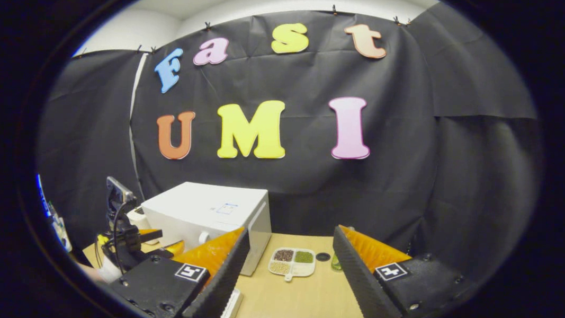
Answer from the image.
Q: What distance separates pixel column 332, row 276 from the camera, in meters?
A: 0.404
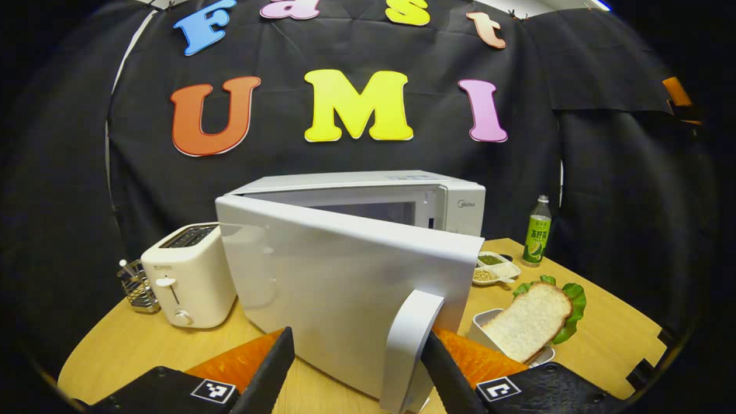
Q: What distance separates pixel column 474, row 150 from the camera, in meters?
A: 0.800
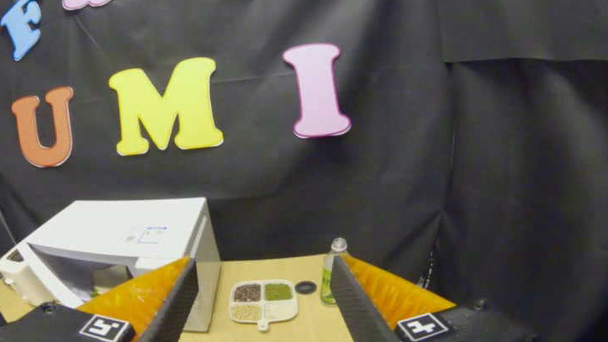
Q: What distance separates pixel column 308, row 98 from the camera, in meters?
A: 0.742
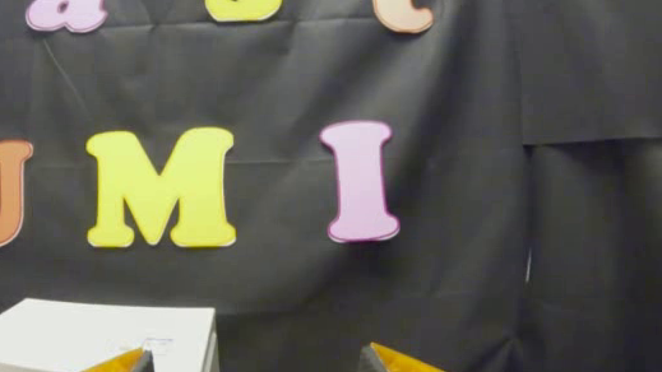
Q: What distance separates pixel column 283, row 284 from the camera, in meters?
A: 0.905
